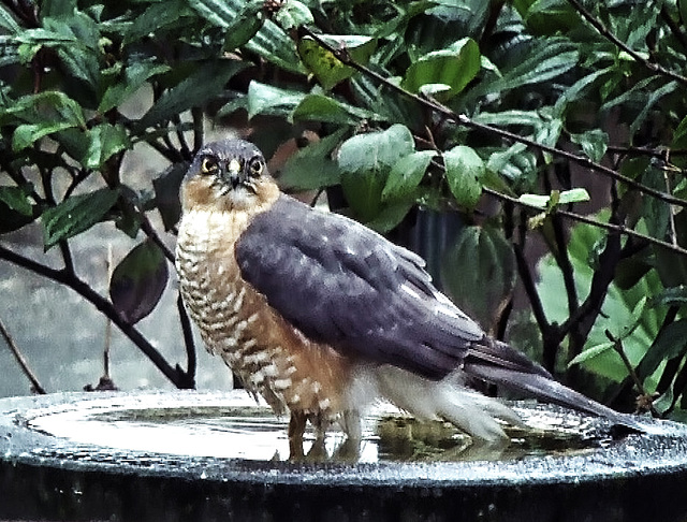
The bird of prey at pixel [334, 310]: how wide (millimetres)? A gripper closing on the bird of prey at pixel [334, 310] needs an opening of about 113 mm.
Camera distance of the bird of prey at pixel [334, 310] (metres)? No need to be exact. The depth of the bird of prey at pixel [334, 310] is 1.06 m.
